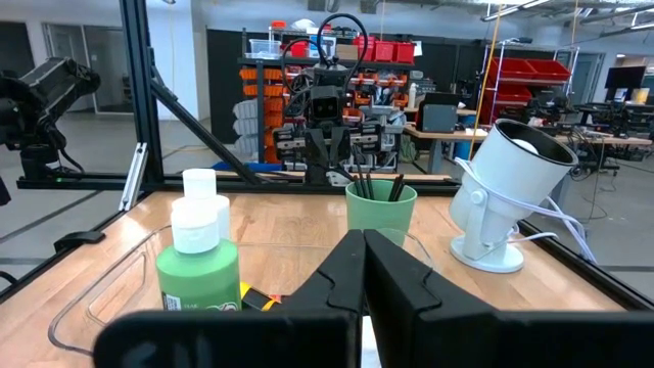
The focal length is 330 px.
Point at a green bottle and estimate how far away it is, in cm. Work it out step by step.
Position in the image: (198, 262)
Edges: (159, 254), (237, 254)
Apparent size = 237 - 159 = 78 px
Actual size: about 4.7 cm
Distance from the camera = focal length * actual size / apparent size = 330 * 4.7 / 78 = 19.9 cm
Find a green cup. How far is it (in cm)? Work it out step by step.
Position in the image: (380, 214)
Edges: (347, 203), (413, 207)
Apparent size = sqrt((413 - 347)^2 + (207 - 203)^2) = 66 px
Actual size: about 7.6 cm
Distance from the camera = focal length * actual size / apparent size = 330 * 7.6 / 66 = 38.0 cm
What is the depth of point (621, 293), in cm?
40.3
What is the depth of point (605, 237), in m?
2.321
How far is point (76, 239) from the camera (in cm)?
49.0
